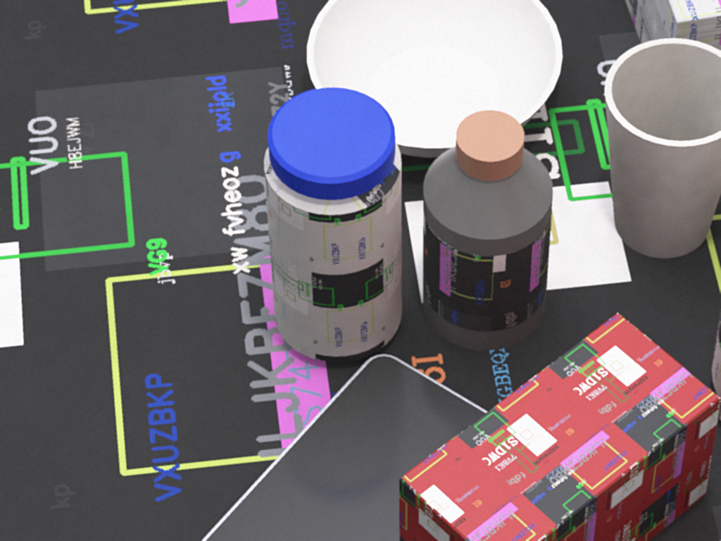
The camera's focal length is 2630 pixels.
### Which is nearer to the camera, would you say: the jar at (334, 223) or the bowl at (438, 61)? Answer in a sentence.
Of the two, the jar at (334, 223) and the bowl at (438, 61), the one nearest the camera is the jar.

### What is the Euclidean distance between the cup at (658, 171) and the bottle at (486, 235) (metres)? Reply in plain English.
Straight-line distance, the cup at (658, 171) to the bottle at (486, 235): 0.09 metres.

### Does the bottle at (486, 235) fall at a range of less than 0.65 metres from the camera?
No

